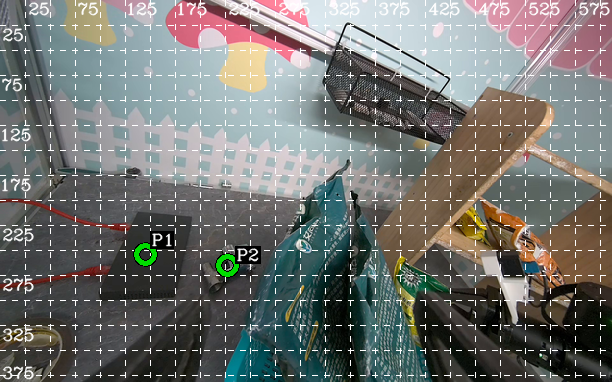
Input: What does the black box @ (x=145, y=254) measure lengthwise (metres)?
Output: 0.158 m
